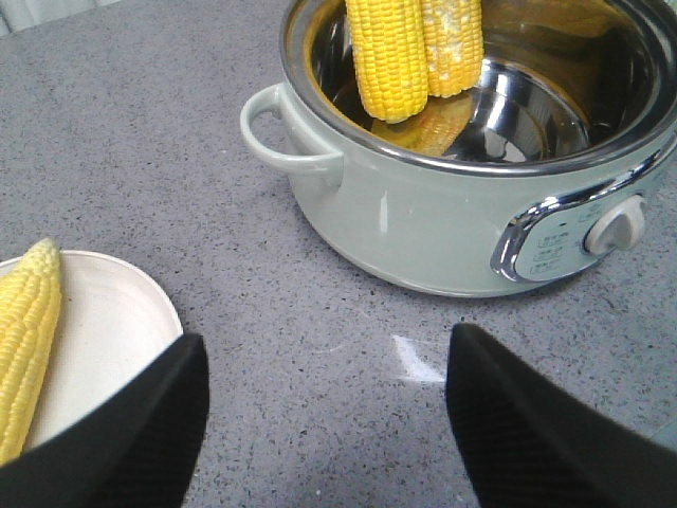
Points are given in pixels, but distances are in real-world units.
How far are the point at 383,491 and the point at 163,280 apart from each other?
20.2cm

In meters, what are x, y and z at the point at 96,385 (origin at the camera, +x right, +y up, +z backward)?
(-0.141, -0.093, -0.324)

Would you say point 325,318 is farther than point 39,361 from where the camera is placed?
Yes

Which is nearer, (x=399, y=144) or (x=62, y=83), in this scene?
(x=399, y=144)

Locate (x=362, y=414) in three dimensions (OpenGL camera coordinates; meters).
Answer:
(0.021, -0.108, -0.315)

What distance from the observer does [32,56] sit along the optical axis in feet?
1.80

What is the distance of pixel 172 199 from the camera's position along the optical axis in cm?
42.3

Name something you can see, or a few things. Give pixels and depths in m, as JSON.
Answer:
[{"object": "white plate", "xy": [105, 327], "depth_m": 0.346}]

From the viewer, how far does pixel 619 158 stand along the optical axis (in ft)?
0.83

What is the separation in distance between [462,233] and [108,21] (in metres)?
0.50

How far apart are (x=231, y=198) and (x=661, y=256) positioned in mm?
320

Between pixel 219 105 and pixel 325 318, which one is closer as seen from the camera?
pixel 325 318

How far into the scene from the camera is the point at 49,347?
313mm

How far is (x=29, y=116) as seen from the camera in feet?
1.61

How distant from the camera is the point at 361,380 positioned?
328 millimetres

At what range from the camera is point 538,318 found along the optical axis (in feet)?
1.14

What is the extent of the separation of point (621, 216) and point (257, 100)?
0.675 feet

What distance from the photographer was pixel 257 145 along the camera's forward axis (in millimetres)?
279
